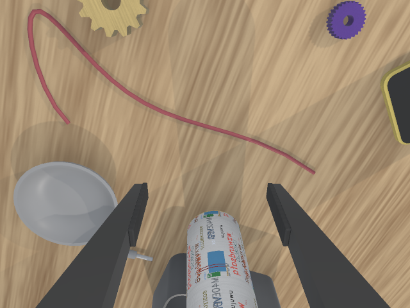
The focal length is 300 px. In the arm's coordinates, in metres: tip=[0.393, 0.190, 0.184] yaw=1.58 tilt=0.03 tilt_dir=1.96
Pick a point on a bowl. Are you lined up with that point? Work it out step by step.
Bowl: pixel (63, 202)
Where the gripper would land: (199, 109)
Error right in the picture ≈ -0.127 m
Error up in the picture ≈ -0.088 m
Picture right, in the arm's axes = (cos(yaw), sin(yaw)) = (cos(1.58), sin(1.58)) = (-0.009, 1.000)
Picture up, in the arm's axes = (-sin(yaw), cos(yaw)) = (-1.000, -0.009)
Move = error right × picture right + error up × picture up = -0.127 × (-0.009, 1.000) + (-0.088) × (-1.000, -0.009) = (0.089, -0.126) m
Target = tip + move = (0.393, 0.190) + (0.089, -0.126) = (0.482, 0.064) m
Distance to move = √(0.089² + (-0.126)²) = 0.154 m
Lined up (within 0.02 m)? 0.154 ≥ 0.02, so no
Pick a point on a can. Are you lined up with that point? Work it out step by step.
Can: pixel (217, 264)
Where the gripper would land: (199, 109)
Error right in the picture ≈ 0.011 m
Error up in the picture ≈ -0.100 m
Picture right, in the arm's axes = (cos(yaw), sin(yaw)) = (cos(1.58), sin(1.58)) = (-0.009, 1.000)
Picture up, in the arm's axes = (-sin(yaw), cos(yaw)) = (-1.000, -0.009)
Move = error right × picture right + error up × picture up = 0.011 × (-0.009, 1.000) + (-0.100) × (-1.000, -0.009) = (0.100, 0.012) m
Target = tip + move = (0.393, 0.190) + (0.100, 0.012) = (0.493, 0.202) m
Distance to move = √(0.100² + 0.012²) = 0.101 m
Lined up (within 0.02 m)? 0.101 ≥ 0.02, so no
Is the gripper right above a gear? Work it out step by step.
Gear: pixel (353, 21)
Where the gripper would land: (199, 109)
Error right in the picture ≈ 0.113 m
Error up in the picture ≈ 0.068 m
Picture right, in the arm's axes = (cos(yaw), sin(yaw)) = (cos(1.58), sin(1.58)) = (-0.009, 1.000)
Picture up, in the arm's axes = (-sin(yaw), cos(yaw)) = (-1.000, -0.009)
Move = error right × picture right + error up × picture up = 0.113 × (-0.009, 1.000) + 0.068 × (-1.000, -0.009) = (-0.069, 0.112) m
Target = tip + move = (0.393, 0.190) + (-0.069, 0.112) = (0.324, 0.302) m
Distance to move = √((-0.069)² + 0.112²) = 0.132 m
Lined up (within 0.02 m)? 0.132 ≥ 0.02, so no
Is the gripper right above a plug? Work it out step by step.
Plug: pixel (136, 254)
Where the gripper would land: (199, 109)
Error right in the picture ≈ -0.065 m
Error up in the picture ≈ -0.152 m
Picture right, in the arm's axes = (cos(yaw), sin(yaw)) = (cos(1.58), sin(1.58)) = (-0.009, 1.000)
Picture up, in the arm's axes = (-sin(yaw), cos(yaw)) = (-1.000, -0.009)
Move = error right × picture right + error up × picture up = -0.065 × (-0.009, 1.000) + (-0.152) × (-1.000, -0.009) = (0.153, -0.064) m
Target = tip + move = (0.393, 0.190) + (0.153, -0.064) = (0.546, 0.126) m
Distance to move = √(0.153² + (-0.064)²) = 0.166 m
Lined up (within 0.02 m)? 0.166 ≥ 0.02, so no
